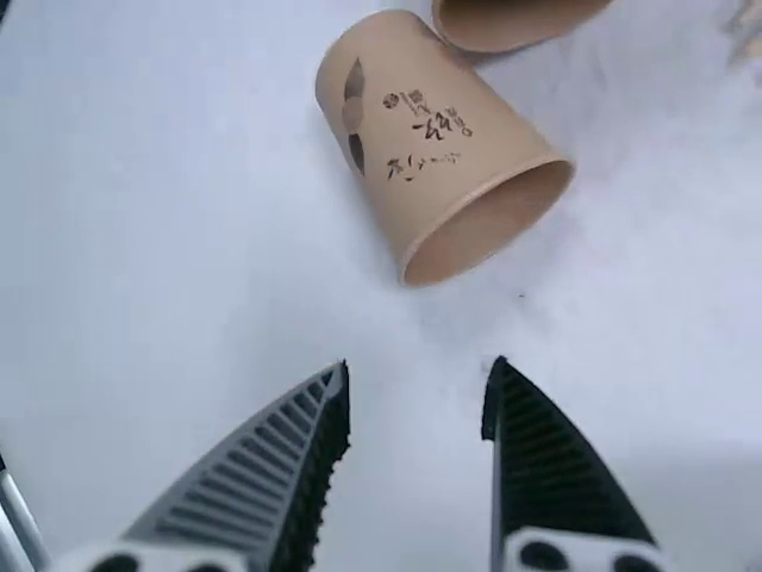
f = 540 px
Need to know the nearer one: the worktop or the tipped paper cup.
tipped paper cup

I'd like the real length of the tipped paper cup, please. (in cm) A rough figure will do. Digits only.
10

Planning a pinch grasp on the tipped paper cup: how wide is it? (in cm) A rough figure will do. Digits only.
6

